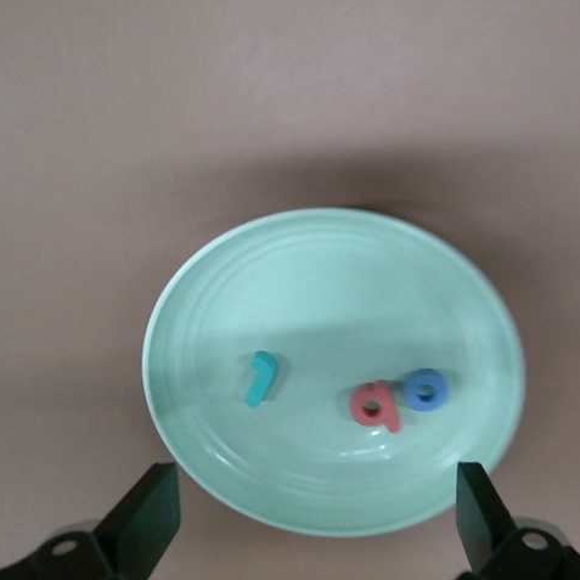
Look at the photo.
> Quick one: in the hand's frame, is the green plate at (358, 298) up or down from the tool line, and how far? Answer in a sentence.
The up/down move of the end effector in its own frame that lines it up with the green plate at (358, 298) is 52 millimetres up.
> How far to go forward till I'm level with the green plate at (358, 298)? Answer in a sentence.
The approach depth from the fingertips to the green plate is about 92 millimetres.
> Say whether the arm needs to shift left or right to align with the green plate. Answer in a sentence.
The green plate lies to the gripper's right.
